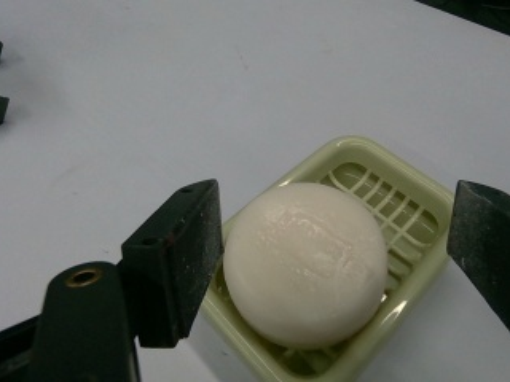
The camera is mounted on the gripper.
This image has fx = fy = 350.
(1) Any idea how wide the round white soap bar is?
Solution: 2.5 inches, roughly.
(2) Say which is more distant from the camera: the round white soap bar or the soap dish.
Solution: I think the soap dish.
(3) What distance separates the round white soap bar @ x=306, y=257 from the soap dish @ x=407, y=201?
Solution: Looks like 3.0 inches.
